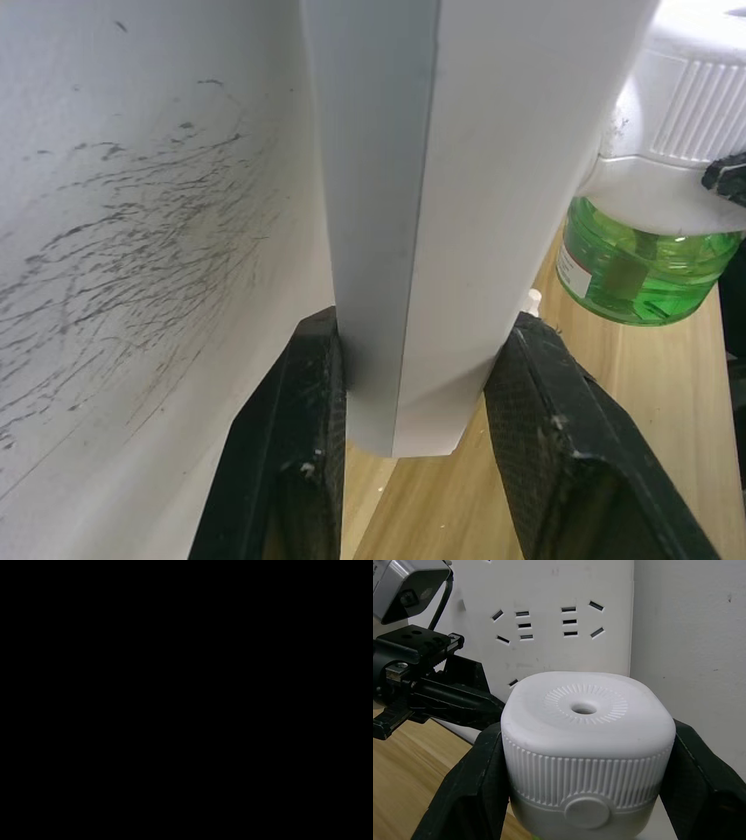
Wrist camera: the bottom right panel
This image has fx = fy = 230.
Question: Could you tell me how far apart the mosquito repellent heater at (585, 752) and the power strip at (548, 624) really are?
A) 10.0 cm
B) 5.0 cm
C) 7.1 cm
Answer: C)

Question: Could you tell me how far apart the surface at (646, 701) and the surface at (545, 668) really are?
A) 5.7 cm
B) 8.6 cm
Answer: A)

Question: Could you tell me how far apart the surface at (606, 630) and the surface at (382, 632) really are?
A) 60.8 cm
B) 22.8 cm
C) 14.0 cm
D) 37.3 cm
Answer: C)

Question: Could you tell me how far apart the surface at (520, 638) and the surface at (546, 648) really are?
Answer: 1.4 cm

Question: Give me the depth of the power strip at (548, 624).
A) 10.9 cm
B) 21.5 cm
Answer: A)

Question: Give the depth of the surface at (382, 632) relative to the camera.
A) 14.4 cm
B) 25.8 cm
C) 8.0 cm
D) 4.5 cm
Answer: A)

